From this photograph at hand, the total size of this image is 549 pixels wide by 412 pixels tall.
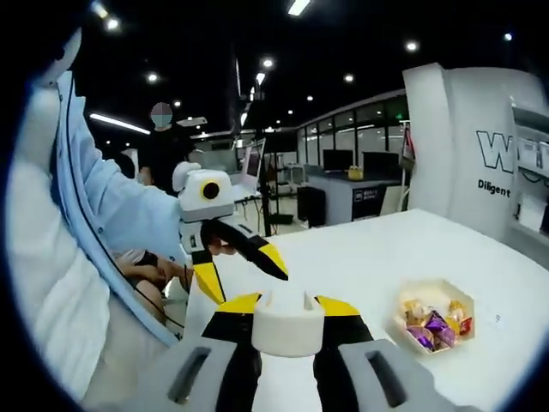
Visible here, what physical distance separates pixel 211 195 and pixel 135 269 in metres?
0.806

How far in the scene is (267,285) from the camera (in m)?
0.406

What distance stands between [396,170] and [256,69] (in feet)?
9.434

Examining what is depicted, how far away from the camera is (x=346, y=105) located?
3816 mm

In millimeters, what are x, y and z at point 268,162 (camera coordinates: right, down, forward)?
(-401, -1335, 4584)

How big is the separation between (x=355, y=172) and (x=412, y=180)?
92.4cm

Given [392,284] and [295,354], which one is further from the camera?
[392,284]

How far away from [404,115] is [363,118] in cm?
122.1

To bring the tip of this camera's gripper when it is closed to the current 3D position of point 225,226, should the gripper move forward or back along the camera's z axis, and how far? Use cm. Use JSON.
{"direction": "forward", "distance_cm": 10.2}

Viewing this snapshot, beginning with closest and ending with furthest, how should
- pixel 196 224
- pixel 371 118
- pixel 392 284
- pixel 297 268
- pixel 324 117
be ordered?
pixel 196 224 < pixel 392 284 < pixel 297 268 < pixel 371 118 < pixel 324 117

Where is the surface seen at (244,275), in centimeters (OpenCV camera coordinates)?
(-10.6, 16.0, 44.9)

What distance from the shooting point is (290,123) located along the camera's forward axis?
17.989 ft

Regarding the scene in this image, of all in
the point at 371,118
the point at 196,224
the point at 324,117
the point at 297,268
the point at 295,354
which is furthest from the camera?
the point at 324,117

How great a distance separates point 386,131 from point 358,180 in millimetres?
1955

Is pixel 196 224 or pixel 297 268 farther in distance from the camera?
pixel 297 268

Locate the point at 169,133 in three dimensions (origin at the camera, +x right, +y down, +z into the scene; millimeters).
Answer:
(-935, -655, 1152)

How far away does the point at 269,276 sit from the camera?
439 mm

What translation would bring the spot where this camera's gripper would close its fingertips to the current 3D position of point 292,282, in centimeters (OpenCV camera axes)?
(0.9, 11.0, 28.7)

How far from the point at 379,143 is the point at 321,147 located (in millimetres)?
2405

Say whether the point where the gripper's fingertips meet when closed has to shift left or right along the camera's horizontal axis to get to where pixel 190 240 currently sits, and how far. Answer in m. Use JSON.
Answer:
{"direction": "left", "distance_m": 0.124}

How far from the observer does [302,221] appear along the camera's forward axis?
295.0 centimetres

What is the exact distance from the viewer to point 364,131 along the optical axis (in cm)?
366.8

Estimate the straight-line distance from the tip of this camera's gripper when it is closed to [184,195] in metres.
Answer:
0.179

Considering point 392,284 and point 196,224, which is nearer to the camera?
point 196,224

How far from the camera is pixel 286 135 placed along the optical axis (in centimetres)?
257.7

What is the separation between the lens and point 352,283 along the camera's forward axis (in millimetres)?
389

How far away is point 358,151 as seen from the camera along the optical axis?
157.89 inches
